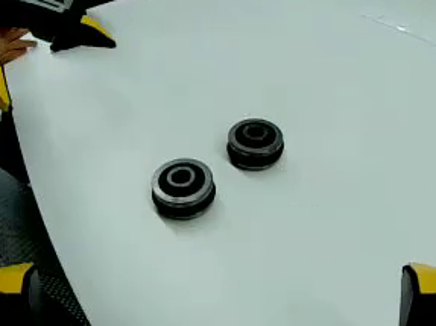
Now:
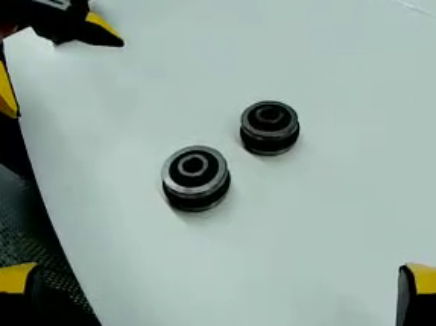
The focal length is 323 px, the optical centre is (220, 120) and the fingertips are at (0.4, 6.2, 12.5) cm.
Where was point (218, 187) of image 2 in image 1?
[204, 198]
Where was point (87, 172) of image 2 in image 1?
[80, 177]
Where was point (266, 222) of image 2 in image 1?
[250, 232]
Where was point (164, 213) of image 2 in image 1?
[153, 220]
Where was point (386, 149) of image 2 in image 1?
[368, 167]
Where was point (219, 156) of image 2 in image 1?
[206, 169]
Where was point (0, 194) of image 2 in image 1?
out of view
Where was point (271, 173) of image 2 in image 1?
[256, 187]
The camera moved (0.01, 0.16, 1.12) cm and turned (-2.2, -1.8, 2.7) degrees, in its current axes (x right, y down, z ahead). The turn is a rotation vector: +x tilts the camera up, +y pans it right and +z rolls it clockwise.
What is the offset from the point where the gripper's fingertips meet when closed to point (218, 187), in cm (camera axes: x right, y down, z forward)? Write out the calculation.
Match in image 1: (204, 198)
Lens distortion: small
Corrected for the turn = (204, 198) rotated by (2.2, 1.8, -2.7) degrees = (218, 185)
Parallax in y = 185 − 187 = -2 px, too small to triangulate
Depth ≈ 19.1 cm
Right of the camera = (x − centre x) × depth ÷ focal length = (218 − 220) × 19.1 ÷ 323 = -0.1 cm
Down from the camera = (y − centre y) × depth ÷ focal length = (187 − 120) × 19.1 ÷ 323 = 4.0 cm
From the fingertips = (right, down, depth) − fingertips = (-0.1, 4.0, 19.1) − (0.4, 6.2, 12.5) = (-0.5, -2.2, 6.6) cm
Between the fingers? no
